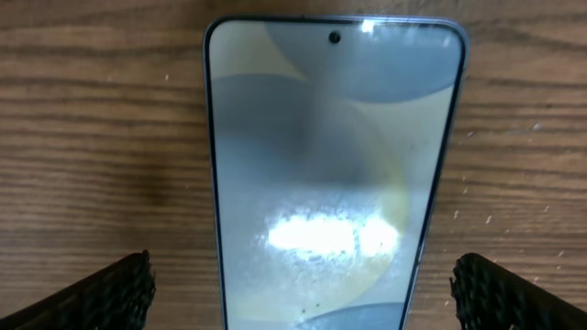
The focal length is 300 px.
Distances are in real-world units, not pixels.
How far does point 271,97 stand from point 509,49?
7.5 centimetres

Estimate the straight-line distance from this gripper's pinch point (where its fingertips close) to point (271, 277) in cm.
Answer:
3.2

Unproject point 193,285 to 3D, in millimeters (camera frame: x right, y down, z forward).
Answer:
(-44, 52, 129)

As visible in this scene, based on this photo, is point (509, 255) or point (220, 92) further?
point (509, 255)

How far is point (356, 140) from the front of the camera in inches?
4.06

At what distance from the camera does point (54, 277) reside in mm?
130

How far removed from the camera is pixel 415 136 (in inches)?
4.01

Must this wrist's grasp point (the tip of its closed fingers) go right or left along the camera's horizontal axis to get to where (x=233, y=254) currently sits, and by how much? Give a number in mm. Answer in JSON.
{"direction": "left", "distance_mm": 24}

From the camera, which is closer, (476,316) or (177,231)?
(476,316)

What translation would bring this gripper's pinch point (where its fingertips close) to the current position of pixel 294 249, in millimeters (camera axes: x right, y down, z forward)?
(1, 0, 24)

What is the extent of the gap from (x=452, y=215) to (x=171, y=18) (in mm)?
119

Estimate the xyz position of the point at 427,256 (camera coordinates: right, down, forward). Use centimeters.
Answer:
(5.4, 3.7, 12.0)

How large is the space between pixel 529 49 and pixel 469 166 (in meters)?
0.040

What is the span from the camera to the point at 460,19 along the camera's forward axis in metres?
0.088

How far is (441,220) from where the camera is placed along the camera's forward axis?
114 millimetres

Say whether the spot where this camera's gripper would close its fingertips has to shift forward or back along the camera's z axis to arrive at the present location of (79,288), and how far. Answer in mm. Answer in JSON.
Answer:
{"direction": "back", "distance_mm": 28}

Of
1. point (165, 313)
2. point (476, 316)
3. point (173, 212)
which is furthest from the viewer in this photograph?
point (165, 313)

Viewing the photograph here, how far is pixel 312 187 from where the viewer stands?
0.110 m

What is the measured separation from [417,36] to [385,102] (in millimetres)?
21

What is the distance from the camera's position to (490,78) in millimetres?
94

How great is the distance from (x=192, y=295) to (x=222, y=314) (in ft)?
0.055

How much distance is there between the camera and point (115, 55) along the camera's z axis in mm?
95

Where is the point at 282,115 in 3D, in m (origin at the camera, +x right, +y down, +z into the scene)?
(-0.004, -0.017, 0.100)

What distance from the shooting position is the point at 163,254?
0.123 metres

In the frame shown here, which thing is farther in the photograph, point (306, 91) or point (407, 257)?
point (407, 257)

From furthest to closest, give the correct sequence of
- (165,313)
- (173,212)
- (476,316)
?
(165,313), (173,212), (476,316)

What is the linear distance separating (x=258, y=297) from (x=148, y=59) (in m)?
0.102
